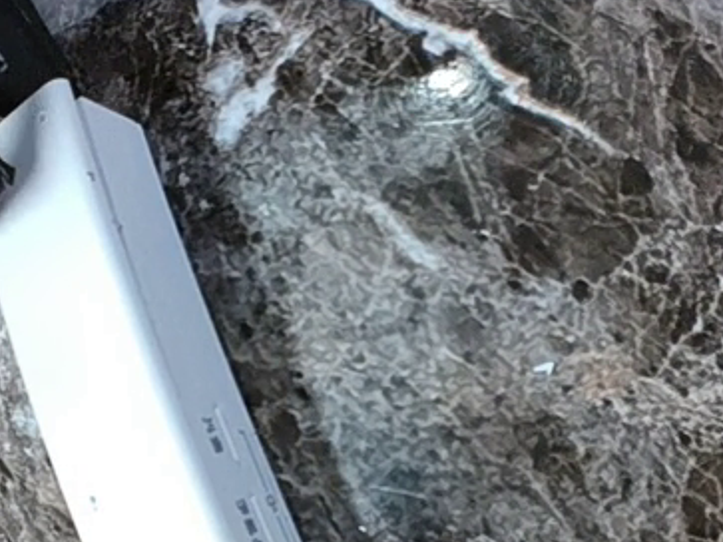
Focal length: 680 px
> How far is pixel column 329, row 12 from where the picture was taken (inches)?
I'd estimate 5.0 inches.
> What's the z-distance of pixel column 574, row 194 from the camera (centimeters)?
Around 10.8 centimeters.
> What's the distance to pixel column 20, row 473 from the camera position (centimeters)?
Around 13.7 centimeters.
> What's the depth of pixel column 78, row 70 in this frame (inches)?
Around 5.7 inches.
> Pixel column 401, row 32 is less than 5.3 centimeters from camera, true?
no
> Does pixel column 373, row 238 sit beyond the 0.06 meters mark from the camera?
yes
